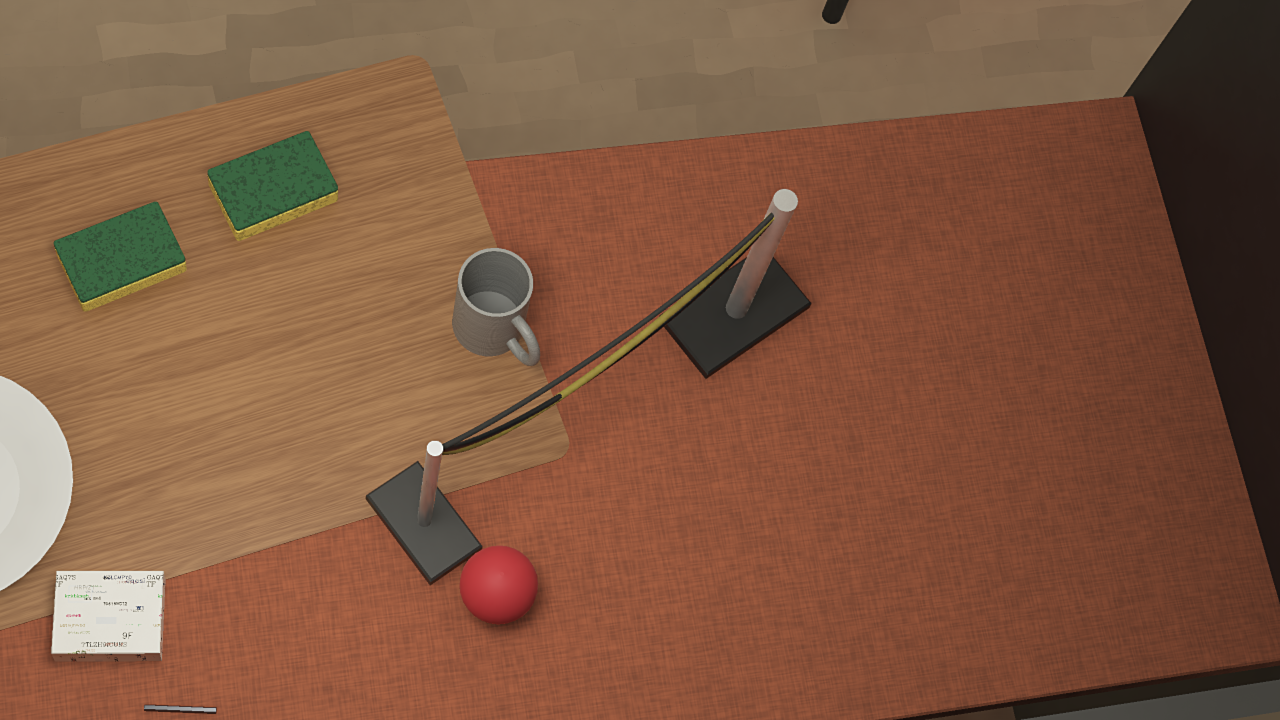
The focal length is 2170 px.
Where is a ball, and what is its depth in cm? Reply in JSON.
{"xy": [498, 584], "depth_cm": 180.6}
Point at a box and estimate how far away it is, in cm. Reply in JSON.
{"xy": [108, 616], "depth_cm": 178.8}
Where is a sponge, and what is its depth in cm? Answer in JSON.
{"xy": [120, 256], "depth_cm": 190.9}
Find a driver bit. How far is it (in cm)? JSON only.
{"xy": [180, 709], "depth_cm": 179.2}
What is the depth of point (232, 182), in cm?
194.8
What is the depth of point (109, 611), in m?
1.789
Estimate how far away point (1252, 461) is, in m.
1.988
